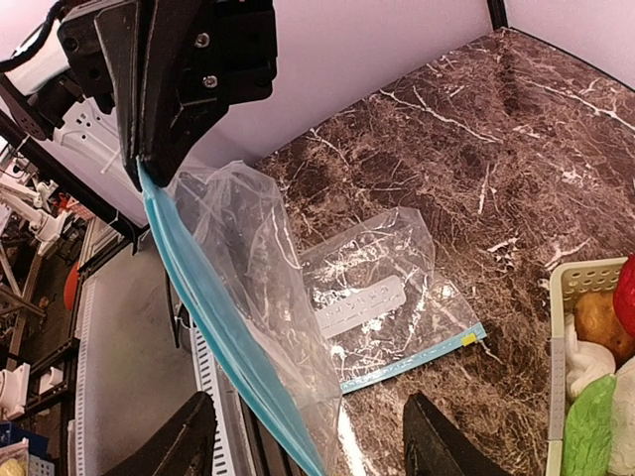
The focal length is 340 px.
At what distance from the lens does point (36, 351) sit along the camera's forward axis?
2328 mm

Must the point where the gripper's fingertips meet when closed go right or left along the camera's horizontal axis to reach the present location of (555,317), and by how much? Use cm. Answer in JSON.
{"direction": "right", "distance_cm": 19.5}

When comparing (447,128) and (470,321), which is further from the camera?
(447,128)

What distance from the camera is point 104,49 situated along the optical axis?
95 mm

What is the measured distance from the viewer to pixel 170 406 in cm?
44.2

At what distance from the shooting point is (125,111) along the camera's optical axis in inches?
3.59

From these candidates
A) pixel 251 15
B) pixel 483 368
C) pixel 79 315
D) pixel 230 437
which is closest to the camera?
pixel 251 15

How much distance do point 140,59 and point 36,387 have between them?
3.311ft

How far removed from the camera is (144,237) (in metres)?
0.736

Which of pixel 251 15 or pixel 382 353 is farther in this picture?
pixel 382 353

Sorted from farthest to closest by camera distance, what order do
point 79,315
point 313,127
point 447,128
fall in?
point 79,315 > point 313,127 > point 447,128

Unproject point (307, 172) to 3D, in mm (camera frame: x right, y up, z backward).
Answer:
(-2, 116, -585)

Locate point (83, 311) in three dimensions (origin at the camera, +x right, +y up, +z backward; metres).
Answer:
(-0.563, -0.184, -0.714)

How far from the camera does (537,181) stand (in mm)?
367

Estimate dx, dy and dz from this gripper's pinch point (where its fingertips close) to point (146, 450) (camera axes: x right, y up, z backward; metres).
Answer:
(-0.036, 0.005, 0.034)

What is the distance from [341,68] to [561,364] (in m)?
0.615

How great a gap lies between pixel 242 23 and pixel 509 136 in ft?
1.446

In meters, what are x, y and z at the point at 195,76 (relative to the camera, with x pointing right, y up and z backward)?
(-0.049, 0.070, -0.131)

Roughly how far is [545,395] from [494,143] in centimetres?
34.5

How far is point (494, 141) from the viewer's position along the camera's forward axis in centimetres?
43.2

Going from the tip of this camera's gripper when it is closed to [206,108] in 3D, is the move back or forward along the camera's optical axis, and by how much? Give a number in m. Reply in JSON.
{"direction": "forward", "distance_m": 0.045}

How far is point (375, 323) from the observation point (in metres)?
0.358

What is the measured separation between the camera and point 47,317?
99.37 inches

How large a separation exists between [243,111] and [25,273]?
3.741 m

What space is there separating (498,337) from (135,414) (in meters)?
0.544

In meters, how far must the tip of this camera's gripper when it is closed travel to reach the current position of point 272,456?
0.319
